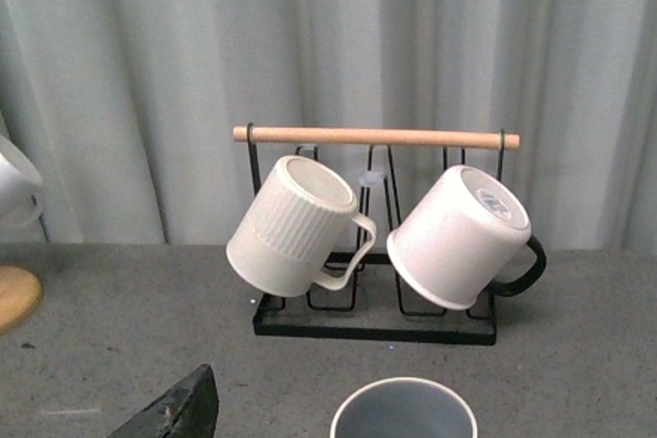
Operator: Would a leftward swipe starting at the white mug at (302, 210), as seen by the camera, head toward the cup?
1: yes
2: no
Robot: 2
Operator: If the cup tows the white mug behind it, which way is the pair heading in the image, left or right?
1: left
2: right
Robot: 2
